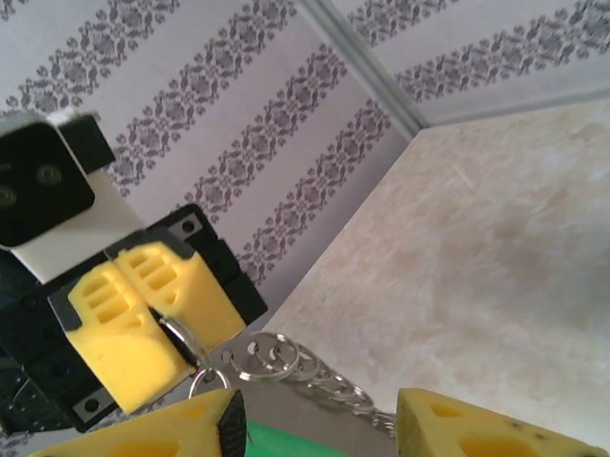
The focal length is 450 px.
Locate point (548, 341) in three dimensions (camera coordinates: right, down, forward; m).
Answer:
(0.201, 0.093, 0.356)

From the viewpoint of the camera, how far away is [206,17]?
2.390ft

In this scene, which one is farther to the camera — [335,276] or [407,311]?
[335,276]

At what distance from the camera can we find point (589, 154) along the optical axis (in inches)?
18.45

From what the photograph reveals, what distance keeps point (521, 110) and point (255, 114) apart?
16.67 inches

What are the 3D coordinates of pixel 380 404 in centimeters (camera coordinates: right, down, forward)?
(7.7, 17.9, 44.4)

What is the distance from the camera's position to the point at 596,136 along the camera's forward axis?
1.566ft

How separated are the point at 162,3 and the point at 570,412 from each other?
2.446 feet

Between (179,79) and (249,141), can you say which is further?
(249,141)

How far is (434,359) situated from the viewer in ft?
1.423

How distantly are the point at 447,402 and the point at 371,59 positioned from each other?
32.11 inches

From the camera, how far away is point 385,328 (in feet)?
1.704

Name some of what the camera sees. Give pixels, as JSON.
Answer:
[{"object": "keys", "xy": [277, 453]}]

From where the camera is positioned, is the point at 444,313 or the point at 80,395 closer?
the point at 80,395

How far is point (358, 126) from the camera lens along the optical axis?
2.791 feet

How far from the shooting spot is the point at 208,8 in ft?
2.391

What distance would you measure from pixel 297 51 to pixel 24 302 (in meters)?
0.706

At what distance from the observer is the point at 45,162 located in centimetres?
17.5
